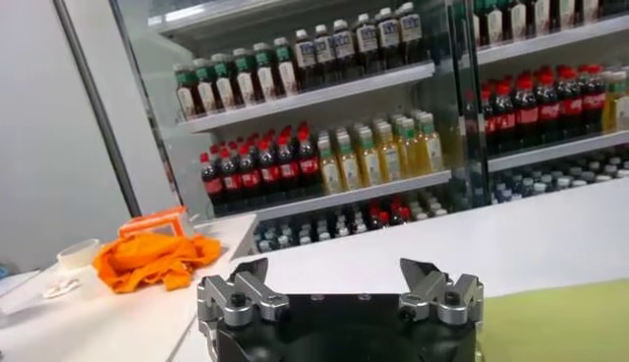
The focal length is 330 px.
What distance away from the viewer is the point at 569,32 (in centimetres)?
100.0

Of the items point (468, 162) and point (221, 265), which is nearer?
point (221, 265)

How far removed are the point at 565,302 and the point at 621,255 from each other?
13.3cm

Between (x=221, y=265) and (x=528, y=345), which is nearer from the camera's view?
(x=528, y=345)

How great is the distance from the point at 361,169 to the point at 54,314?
90.3 centimetres

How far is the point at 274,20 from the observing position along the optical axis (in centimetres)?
129.0

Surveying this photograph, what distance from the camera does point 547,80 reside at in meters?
1.062

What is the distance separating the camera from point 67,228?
1821 millimetres

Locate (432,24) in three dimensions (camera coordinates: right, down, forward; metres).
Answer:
(0.366, -0.500, 0.995)

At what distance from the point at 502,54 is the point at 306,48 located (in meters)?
0.632

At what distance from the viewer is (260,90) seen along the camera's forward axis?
3.651 ft

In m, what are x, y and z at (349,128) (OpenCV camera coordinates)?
(0.134, -0.221, 1.249)

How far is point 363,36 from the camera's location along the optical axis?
104.9cm

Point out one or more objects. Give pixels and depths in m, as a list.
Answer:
- shirt (560, 319): 0.333 m

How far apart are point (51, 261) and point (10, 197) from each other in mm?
415

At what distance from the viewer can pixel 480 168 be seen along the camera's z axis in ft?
3.337

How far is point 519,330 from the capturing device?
1.082 feet

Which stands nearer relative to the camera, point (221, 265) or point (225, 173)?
point (221, 265)
